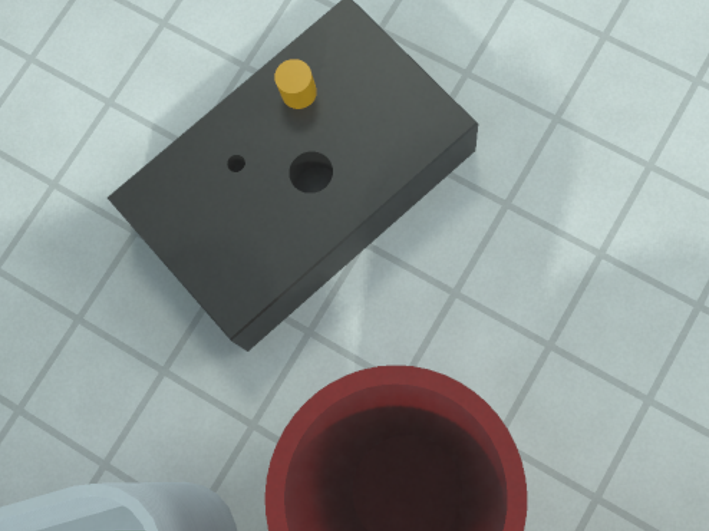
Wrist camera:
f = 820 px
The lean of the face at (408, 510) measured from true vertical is 90 degrees.
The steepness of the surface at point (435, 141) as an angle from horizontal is 0 degrees.
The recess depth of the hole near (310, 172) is 10 mm.
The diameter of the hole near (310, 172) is 11 mm.
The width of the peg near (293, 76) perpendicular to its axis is 9 mm.
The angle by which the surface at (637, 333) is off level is 0 degrees.
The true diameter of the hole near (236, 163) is 4 mm.
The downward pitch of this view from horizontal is 74 degrees.
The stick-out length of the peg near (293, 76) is 8 mm.
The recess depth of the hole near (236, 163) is 6 mm.
